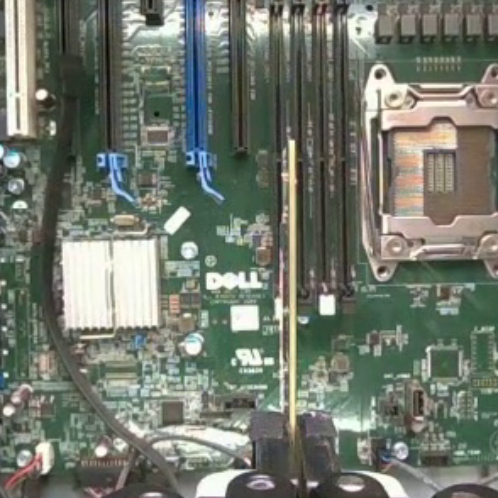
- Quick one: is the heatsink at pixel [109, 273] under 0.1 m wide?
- Yep.
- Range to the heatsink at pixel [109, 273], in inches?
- Roughly 12.4 in from the viewpoint.
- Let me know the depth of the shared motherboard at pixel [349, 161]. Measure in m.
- Depth: 0.320 m.
